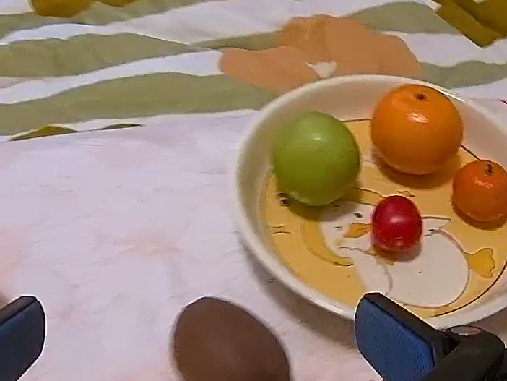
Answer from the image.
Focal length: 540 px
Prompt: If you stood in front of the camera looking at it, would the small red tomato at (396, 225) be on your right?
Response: No.

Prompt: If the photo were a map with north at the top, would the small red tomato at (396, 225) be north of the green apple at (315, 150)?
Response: No.

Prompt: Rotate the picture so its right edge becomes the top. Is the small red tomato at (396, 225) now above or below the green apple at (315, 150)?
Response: Above.

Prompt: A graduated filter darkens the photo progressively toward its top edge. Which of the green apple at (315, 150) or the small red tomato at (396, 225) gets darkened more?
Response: The green apple.

